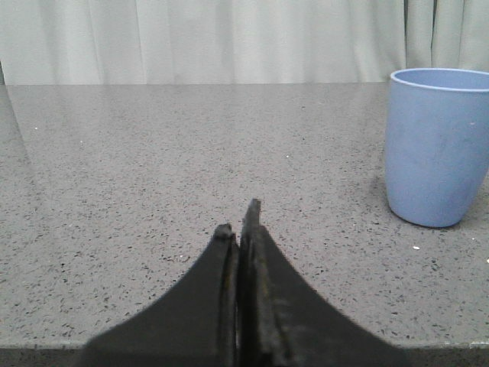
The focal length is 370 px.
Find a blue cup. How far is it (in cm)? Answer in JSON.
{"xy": [435, 146], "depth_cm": 24.7}
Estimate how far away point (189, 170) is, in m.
0.382
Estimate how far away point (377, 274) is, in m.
0.233
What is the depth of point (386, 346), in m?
0.061
